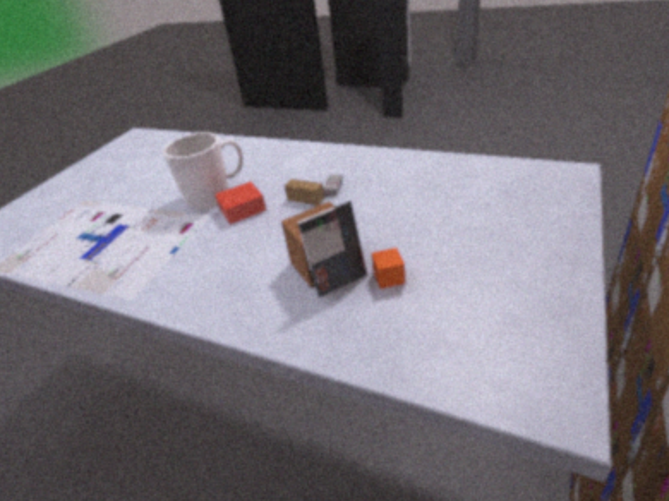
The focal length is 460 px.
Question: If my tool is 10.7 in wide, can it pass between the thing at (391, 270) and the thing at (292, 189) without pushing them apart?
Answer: No

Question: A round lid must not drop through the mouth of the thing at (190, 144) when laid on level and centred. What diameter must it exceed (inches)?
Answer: 3.5 in

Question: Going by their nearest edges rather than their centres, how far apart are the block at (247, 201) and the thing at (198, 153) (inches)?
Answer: 0.4 in

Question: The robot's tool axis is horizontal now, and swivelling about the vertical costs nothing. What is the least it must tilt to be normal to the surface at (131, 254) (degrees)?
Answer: 90°

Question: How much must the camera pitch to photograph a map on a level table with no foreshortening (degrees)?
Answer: 52°

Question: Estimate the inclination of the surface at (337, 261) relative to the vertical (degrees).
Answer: 13°

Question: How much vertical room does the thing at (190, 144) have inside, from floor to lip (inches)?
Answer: 4.0 in

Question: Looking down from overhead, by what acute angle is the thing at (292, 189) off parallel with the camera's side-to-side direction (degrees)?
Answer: 26°

